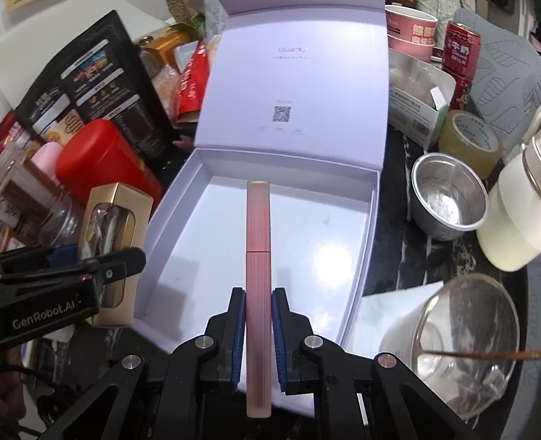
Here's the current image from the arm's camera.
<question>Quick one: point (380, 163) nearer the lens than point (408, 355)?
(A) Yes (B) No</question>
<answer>(B) No</answer>
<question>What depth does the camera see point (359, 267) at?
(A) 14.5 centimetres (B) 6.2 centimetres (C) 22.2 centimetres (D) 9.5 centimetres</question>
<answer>(C) 22.2 centimetres</answer>
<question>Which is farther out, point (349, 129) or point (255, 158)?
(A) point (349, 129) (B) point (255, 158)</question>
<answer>(B) point (255, 158)</answer>
